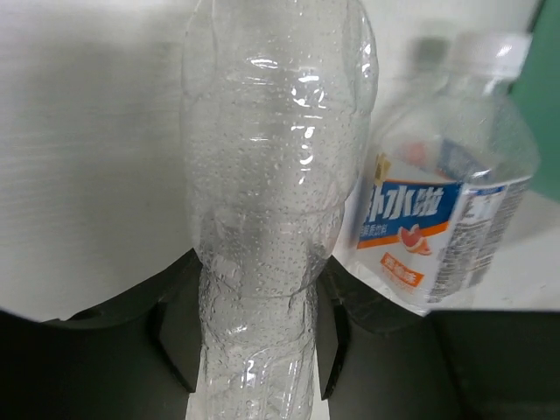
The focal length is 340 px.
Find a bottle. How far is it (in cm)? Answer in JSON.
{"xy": [456, 165], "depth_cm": 14.6}
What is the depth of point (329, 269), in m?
0.111
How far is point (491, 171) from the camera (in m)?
0.145
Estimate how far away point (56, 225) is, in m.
0.130
